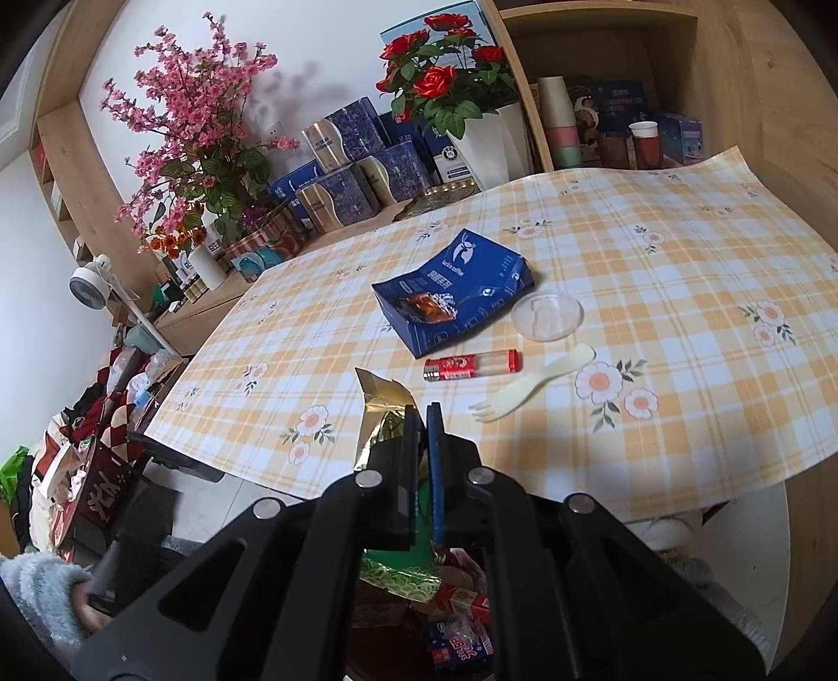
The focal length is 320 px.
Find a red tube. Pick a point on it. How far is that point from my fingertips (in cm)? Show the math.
Where the fingertips would meet: at (422, 424), depth: about 12.9 cm
Red tube: at (472, 364), depth: about 27.4 cm
Ahead = object depth - fingertip depth = 27.4 - 12.9 = 14.5 cm
Right of the fingertips: about 4.4 cm
Down from the fingertips: about -1.2 cm
Total distance = sqrt(ahead^2 + right^2 + down^2) = sqrt(14.5^2 + 4.4^2 + (-1.2)^2) = 15.2 cm
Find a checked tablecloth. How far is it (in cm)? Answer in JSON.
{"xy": [681, 262], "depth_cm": 26.4}
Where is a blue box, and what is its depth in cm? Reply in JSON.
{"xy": [456, 288], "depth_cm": 35.8}
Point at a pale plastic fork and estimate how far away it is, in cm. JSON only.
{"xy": [529, 385], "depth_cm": 24.3}
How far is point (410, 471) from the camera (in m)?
0.08
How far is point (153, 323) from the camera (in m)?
1.43
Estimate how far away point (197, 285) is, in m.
1.20
